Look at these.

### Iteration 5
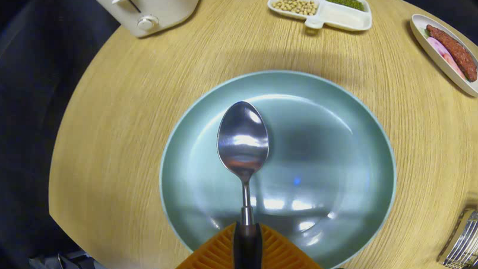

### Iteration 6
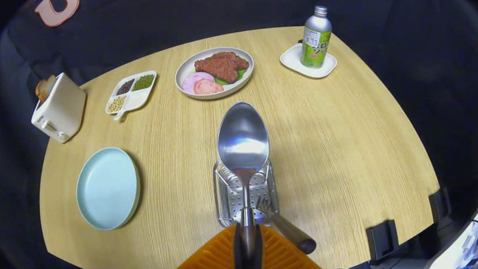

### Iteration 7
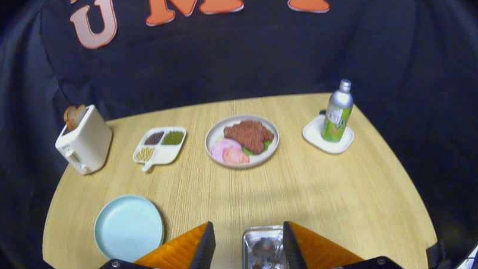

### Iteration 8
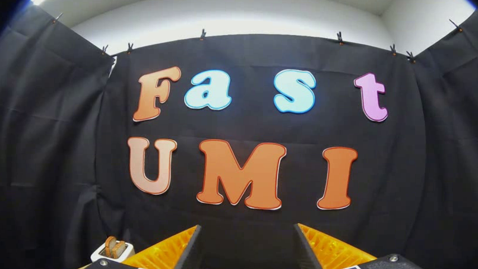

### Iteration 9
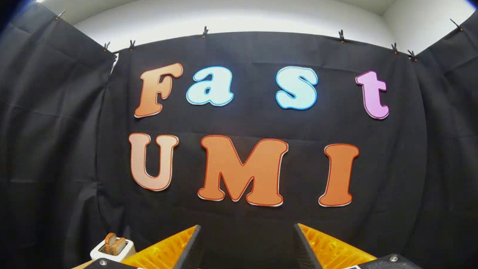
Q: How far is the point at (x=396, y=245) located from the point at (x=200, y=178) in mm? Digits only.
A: 1086
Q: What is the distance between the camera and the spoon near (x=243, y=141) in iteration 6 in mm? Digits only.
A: 165
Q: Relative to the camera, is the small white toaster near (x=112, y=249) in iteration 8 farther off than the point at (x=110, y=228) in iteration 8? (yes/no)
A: no
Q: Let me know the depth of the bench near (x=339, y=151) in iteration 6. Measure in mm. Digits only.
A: 323
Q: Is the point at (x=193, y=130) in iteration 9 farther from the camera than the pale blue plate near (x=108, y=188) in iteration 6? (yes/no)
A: yes
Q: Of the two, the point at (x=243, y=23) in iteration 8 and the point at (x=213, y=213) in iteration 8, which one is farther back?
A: point at (x=243, y=23) in iteration 8
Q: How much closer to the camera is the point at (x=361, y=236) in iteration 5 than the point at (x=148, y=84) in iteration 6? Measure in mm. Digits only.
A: 398
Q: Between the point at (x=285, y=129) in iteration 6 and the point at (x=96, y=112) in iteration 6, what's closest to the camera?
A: point at (x=285, y=129) in iteration 6
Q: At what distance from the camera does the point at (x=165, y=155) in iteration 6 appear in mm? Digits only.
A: 389
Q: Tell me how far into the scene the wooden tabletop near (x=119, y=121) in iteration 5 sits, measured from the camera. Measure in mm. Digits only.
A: 253
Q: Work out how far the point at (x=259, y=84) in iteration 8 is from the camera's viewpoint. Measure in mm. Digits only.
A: 837
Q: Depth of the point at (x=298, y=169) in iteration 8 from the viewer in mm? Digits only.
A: 745
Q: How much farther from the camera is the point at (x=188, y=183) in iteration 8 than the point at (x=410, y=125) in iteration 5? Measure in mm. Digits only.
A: 648
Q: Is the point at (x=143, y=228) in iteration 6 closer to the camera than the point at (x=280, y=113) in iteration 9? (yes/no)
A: yes
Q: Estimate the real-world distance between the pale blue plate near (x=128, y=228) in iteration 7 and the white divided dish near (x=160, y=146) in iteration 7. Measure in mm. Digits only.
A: 314
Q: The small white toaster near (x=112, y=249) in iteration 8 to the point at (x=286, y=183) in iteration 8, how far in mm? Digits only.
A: 752
